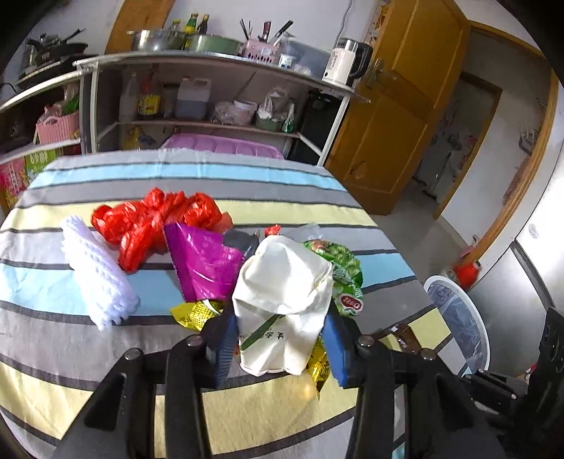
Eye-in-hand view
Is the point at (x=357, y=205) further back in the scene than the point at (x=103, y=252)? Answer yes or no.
Yes
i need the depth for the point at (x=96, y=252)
Approximately 0.117 metres
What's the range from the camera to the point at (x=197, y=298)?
Approximately 0.140 metres
